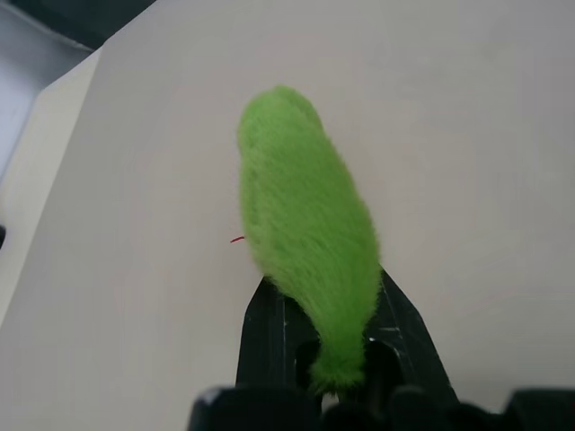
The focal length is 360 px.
**Can you tell how far the fuzzy green ball located at (305,224) is from the camera? Give it in centimeters.**
6.7

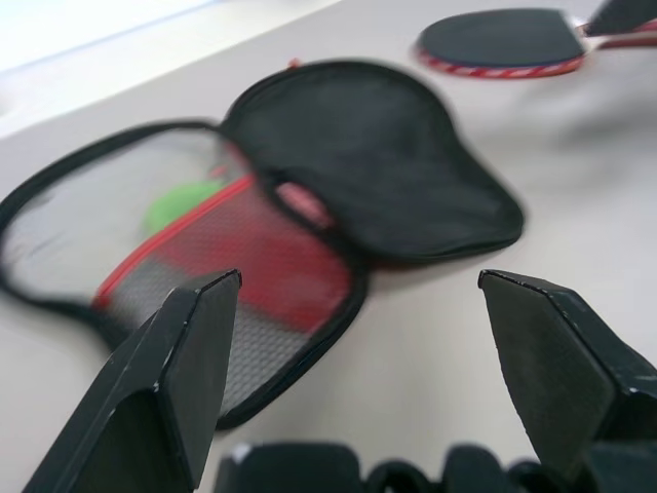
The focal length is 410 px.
**Can you tell how far pixel (430,109) is from the camera? Give it in centimeters.**
30.3

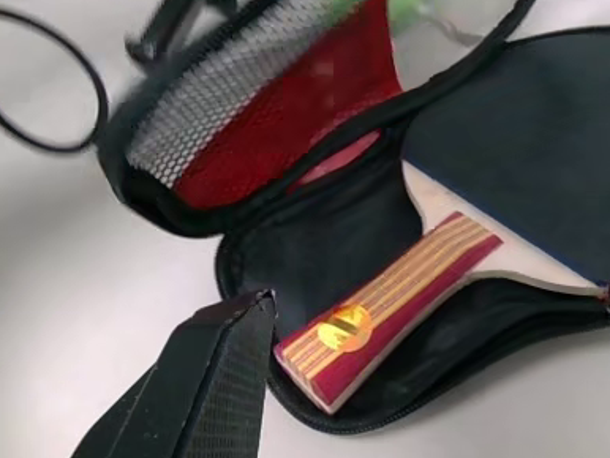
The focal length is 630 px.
**Can you tell how far pixel (478,300) is from the camera? Give it in centimeters.**
23.5

